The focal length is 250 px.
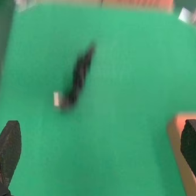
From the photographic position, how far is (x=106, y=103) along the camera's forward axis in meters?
0.580

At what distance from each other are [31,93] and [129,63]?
26.6cm

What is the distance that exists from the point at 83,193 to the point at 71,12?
0.531m

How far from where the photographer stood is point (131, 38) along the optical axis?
2.406 ft

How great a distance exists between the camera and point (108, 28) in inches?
29.37

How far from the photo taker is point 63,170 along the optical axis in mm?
469

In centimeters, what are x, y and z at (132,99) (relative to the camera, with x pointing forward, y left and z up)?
(59.9, -8.0, -0.4)

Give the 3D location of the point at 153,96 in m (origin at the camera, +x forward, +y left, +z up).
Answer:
(0.615, -0.133, 0.003)

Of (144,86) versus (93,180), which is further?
(144,86)

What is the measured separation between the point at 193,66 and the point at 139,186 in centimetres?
38.6

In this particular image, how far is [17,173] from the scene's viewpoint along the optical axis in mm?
451

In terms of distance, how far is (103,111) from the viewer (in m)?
0.565

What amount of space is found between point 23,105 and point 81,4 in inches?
16.19

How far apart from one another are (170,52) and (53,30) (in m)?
0.332

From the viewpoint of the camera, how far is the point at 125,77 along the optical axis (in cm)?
63.8

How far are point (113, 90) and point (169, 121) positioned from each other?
0.486 ft

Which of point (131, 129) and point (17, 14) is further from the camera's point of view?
point (17, 14)

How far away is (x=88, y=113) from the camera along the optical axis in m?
0.555

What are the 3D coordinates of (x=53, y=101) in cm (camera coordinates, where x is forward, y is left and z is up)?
(56.2, 9.9, -0.7)

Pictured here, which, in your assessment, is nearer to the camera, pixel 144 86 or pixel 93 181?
pixel 93 181

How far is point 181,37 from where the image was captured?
77.5 cm
